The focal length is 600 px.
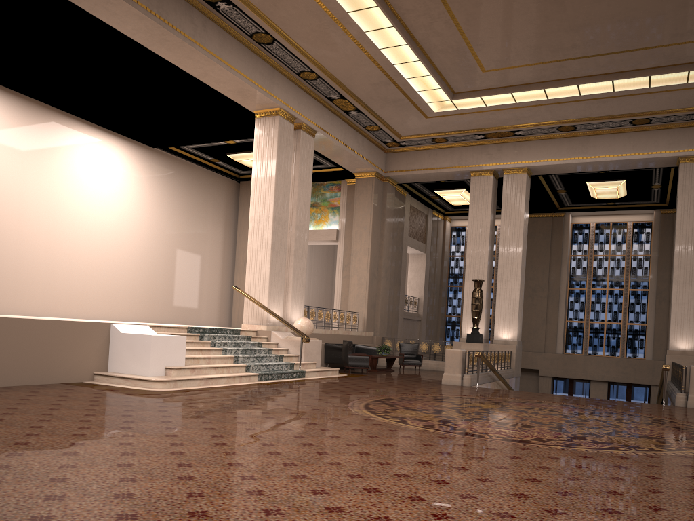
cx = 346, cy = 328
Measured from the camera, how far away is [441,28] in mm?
12354

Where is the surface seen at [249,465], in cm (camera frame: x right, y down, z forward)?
(-73, 103, 450)

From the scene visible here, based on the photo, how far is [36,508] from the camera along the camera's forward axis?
3216 millimetres

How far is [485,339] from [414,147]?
6664mm

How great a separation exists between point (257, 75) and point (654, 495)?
39.9 ft

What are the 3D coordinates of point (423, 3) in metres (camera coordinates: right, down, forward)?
(1.46, -6.25, 11.46)

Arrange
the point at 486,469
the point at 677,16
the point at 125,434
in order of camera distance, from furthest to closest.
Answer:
1. the point at 677,16
2. the point at 125,434
3. the point at 486,469

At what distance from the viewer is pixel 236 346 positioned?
1281cm

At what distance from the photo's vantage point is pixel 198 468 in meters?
4.32

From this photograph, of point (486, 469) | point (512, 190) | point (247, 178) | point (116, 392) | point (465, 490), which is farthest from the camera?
point (247, 178)

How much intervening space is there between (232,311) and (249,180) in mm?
4791

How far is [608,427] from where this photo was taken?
7.92 meters

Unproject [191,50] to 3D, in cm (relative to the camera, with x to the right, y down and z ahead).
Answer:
(-304, -543, 1165)

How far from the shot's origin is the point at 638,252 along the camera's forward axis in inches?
918

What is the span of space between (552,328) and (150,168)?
16200 mm

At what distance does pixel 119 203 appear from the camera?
1735cm

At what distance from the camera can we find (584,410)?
9837 mm

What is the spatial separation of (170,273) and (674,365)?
48.5ft

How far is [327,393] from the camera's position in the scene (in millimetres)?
10109

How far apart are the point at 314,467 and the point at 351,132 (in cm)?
1481

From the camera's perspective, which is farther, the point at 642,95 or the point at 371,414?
the point at 642,95

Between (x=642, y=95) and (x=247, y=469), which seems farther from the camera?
(x=642, y=95)

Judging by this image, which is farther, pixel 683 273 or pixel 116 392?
pixel 683 273
